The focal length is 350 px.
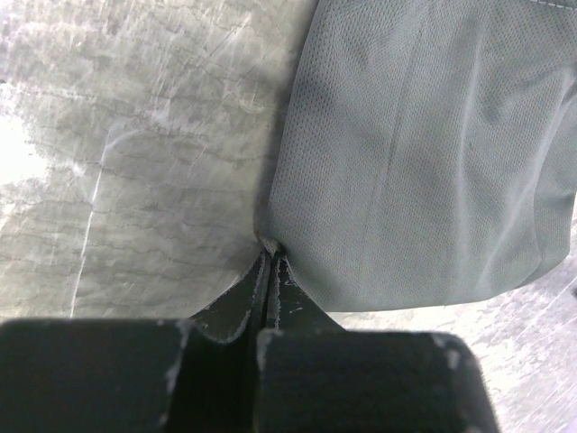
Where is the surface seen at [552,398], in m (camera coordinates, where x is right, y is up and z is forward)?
(0.360, -0.244, 0.475)

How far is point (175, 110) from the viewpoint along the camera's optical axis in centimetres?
11.2

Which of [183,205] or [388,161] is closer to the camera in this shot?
[183,205]

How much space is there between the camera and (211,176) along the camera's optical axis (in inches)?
4.98

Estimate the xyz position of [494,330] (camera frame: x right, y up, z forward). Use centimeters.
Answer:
(17.5, -9.5, 29.5)

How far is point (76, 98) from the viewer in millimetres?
99

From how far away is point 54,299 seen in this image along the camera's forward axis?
0.119 m

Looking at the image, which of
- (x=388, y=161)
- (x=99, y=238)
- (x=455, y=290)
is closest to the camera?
(x=99, y=238)

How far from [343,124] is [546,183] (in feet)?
0.498

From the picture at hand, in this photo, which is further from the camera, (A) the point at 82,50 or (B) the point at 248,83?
(B) the point at 248,83

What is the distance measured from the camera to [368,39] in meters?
0.126

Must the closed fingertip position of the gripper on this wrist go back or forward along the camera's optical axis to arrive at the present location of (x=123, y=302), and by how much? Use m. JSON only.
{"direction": "back", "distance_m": 0.018}

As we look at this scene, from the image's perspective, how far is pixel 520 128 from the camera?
0.173m

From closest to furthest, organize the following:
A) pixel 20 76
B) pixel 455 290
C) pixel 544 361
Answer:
pixel 20 76 < pixel 455 290 < pixel 544 361

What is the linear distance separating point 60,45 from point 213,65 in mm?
41

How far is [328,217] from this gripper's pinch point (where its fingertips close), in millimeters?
30

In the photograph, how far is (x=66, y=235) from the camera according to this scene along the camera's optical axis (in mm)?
112

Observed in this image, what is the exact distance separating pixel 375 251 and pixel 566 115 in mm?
137

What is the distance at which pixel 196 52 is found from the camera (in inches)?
4.25

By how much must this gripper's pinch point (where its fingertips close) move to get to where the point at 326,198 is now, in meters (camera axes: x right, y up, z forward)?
(0.022, 0.026, -0.004)

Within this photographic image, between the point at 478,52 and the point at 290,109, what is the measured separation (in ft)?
0.295

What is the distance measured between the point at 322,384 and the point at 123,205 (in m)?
0.105

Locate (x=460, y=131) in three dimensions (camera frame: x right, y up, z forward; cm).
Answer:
(7.9, 4.0, 15.9)

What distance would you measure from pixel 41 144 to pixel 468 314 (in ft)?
0.910

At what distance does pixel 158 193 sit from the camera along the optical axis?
120 mm

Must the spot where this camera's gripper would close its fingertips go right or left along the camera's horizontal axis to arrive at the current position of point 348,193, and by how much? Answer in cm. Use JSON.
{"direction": "right", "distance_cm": 3.2}

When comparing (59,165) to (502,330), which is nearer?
(59,165)
